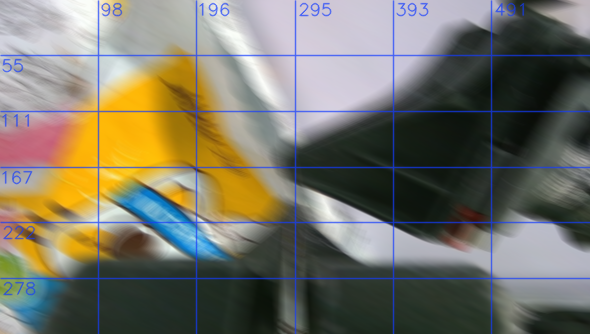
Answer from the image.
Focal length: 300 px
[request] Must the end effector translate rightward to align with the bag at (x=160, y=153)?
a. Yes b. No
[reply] b.
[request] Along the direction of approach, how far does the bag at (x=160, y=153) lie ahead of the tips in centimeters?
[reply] 2 cm.
